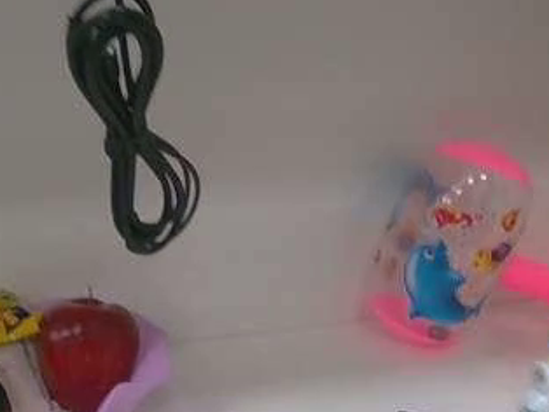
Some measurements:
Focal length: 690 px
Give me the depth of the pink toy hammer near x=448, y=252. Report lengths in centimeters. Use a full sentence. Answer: The distance from the camera to the pink toy hammer near x=448, y=252 comes out to 55.5 centimetres.
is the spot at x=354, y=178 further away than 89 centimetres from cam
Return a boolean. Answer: false
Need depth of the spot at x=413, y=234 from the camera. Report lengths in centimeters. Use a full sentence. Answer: The camera sees the spot at x=413, y=234 at a depth of 57.8 centimetres.
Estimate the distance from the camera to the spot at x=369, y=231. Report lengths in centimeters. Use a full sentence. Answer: Seen from the camera, the spot at x=369, y=231 lies at a depth of 64.0 centimetres.
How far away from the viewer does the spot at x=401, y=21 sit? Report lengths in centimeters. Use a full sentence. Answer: Measured from the camera, the spot at x=401, y=21 is 60.3 centimetres away.
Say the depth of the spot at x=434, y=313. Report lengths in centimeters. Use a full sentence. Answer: From the viewpoint of this photo, the spot at x=434, y=313 is 56.8 centimetres away.
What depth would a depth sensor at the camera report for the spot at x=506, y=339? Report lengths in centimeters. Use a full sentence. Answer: The spot at x=506, y=339 appears at a camera distance of 61.7 centimetres.
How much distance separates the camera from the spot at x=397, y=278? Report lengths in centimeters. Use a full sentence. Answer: The spot at x=397, y=278 sits 58.8 centimetres from the camera.
